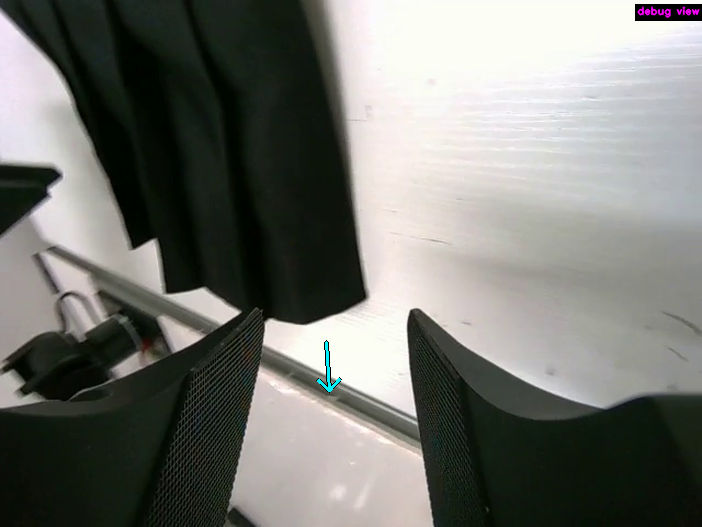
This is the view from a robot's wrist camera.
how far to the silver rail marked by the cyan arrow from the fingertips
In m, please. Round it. 0.26 m
